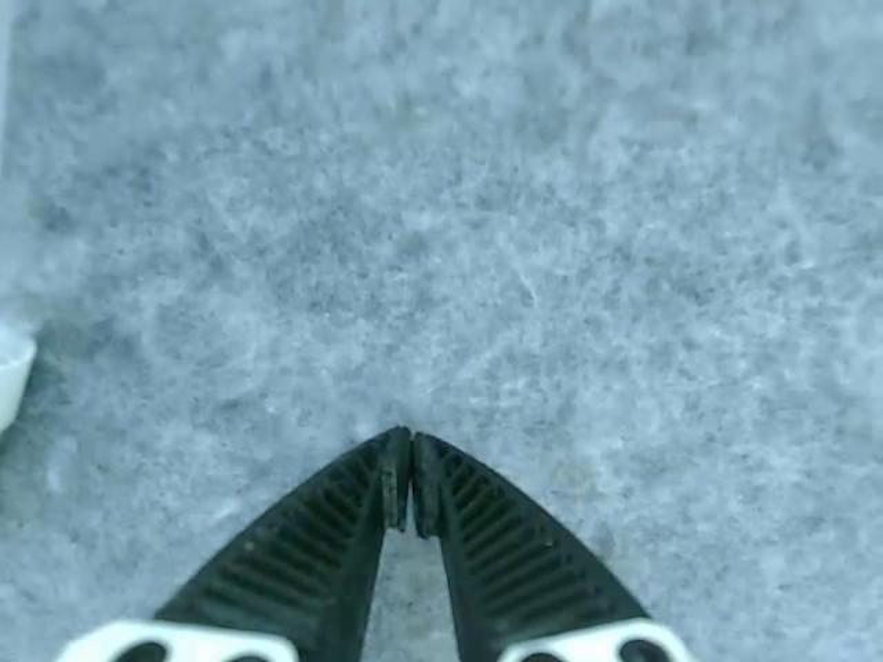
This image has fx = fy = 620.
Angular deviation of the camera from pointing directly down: 15°
